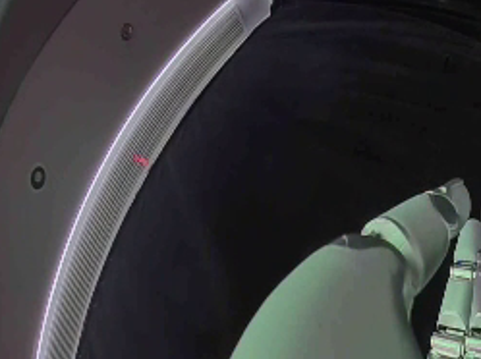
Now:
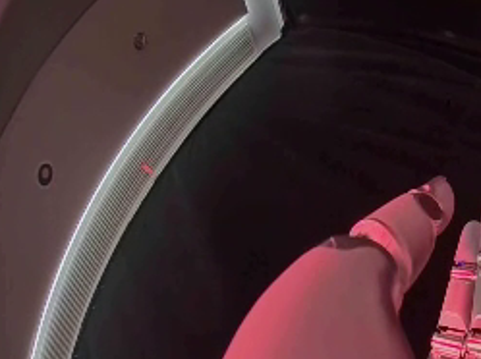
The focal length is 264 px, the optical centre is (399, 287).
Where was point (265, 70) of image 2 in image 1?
[256, 49]
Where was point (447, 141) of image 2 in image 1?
[446, 106]
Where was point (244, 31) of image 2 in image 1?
[232, 12]
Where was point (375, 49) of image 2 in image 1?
[368, 18]
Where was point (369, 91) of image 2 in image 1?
[364, 60]
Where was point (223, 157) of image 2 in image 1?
[216, 139]
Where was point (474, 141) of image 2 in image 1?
[474, 105]
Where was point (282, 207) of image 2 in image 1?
[280, 183]
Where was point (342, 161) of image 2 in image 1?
[339, 131]
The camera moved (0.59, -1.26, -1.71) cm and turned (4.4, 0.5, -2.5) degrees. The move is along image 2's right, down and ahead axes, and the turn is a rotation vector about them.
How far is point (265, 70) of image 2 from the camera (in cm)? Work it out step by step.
Same point in image 1: (256, 49)
Lens distortion: too large to triangulate
Depth by eye ≈ 110.4 cm
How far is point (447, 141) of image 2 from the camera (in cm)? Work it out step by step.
Same point in image 1: (446, 106)
Lens distortion: too large to triangulate
Depth by eye ≈ 81.3 cm
